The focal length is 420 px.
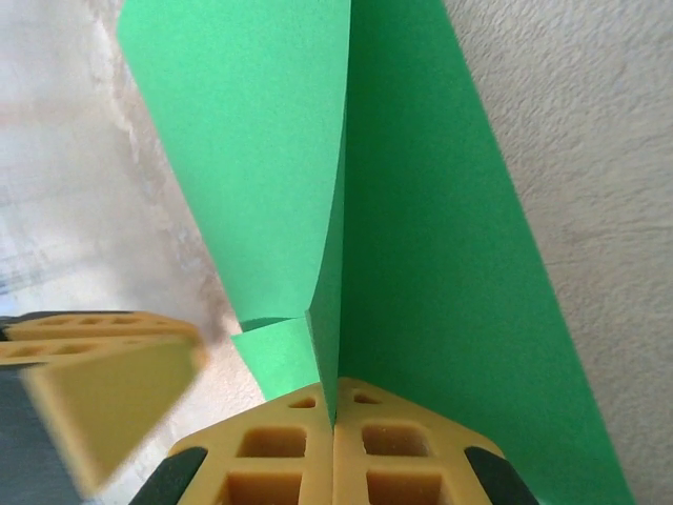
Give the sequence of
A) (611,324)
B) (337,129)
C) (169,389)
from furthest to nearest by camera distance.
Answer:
(169,389) → (337,129) → (611,324)

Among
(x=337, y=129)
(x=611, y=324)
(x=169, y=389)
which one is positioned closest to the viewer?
(x=611, y=324)

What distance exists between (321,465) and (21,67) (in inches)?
10.39

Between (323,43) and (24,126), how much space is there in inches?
9.93

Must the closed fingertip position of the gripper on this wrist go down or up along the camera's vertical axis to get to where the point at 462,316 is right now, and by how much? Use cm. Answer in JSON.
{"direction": "up", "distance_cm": 2.2}

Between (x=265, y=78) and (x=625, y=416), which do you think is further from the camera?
(x=265, y=78)

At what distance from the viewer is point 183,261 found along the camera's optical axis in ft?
0.505

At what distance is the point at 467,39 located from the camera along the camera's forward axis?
6.4 centimetres

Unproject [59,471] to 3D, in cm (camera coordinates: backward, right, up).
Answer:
(-9.7, -6.5, -5.3)

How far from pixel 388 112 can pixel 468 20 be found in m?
0.019

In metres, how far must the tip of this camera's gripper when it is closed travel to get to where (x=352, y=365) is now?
0.010

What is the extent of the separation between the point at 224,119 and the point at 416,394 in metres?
0.083

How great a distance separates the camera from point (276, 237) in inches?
4.31

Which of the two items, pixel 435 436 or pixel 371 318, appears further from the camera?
pixel 371 318

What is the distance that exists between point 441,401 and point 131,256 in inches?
6.19

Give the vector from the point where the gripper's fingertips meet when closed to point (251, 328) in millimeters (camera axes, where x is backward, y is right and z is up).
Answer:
(-39, -27, 9)

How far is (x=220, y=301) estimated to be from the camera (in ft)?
0.472

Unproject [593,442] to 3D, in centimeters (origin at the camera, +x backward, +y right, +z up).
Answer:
(-6.8, 4.3, -3.2)

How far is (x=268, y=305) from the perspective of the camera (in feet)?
0.399

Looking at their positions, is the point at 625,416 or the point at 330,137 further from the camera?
the point at 330,137

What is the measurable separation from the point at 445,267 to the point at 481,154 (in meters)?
0.021

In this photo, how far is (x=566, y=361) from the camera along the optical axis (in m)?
0.067

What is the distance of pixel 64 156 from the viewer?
213 mm

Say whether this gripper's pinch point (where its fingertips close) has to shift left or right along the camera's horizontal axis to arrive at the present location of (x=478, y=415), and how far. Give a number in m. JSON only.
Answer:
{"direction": "right", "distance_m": 0.028}

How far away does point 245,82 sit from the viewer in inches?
3.91

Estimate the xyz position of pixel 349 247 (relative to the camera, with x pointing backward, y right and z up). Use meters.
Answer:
(-0.090, 0.003, 0.000)

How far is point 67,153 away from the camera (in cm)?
20.9
